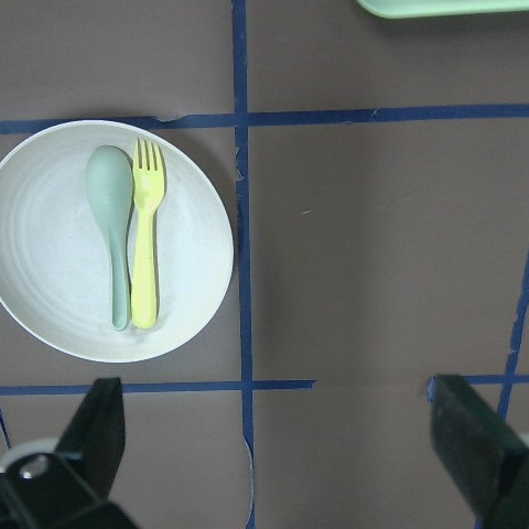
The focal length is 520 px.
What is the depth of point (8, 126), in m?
0.392
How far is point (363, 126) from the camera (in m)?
0.387
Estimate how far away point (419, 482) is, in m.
0.511
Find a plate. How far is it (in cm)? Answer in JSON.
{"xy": [43, 252], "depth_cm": 42.7}
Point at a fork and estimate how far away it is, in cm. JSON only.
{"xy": [148, 162], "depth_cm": 38.7}
